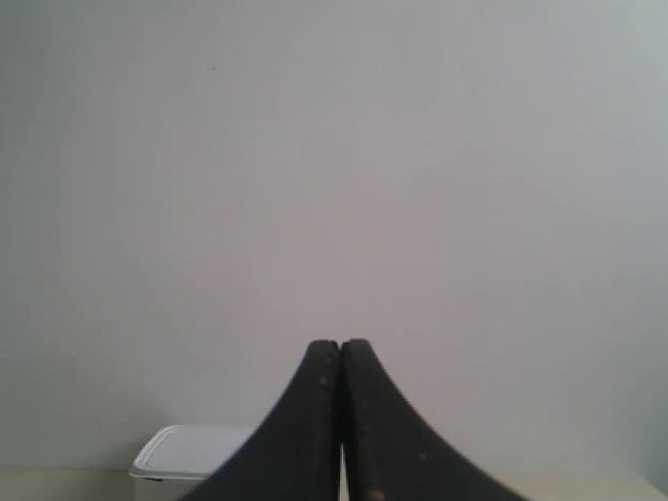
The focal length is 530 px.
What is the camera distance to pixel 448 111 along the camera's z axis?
63.2 centimetres

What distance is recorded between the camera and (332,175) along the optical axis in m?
0.644

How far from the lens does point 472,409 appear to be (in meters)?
0.700

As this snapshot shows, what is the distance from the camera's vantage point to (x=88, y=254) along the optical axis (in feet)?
2.157

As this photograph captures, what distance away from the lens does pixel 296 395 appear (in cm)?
9.2

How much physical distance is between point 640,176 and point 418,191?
270mm

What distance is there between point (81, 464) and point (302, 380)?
732 mm

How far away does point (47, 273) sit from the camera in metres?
0.660

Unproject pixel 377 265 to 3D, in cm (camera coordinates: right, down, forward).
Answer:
(5.4, 1.8, 66.6)

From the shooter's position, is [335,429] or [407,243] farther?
[407,243]

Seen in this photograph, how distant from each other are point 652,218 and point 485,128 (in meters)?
0.237

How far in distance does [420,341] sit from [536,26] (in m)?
0.406

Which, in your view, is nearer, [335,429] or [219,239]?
[335,429]

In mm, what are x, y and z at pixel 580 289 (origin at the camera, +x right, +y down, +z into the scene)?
(309, 49, 674)

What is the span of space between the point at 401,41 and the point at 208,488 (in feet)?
2.043

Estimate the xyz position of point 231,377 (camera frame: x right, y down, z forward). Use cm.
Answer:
(-13.1, 16.3, 68.9)

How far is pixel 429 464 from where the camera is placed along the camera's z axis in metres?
0.071

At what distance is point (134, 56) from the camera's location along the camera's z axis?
2.018ft

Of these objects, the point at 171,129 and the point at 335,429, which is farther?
the point at 171,129

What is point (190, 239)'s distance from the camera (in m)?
0.656

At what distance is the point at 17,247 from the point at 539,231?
2.104 feet
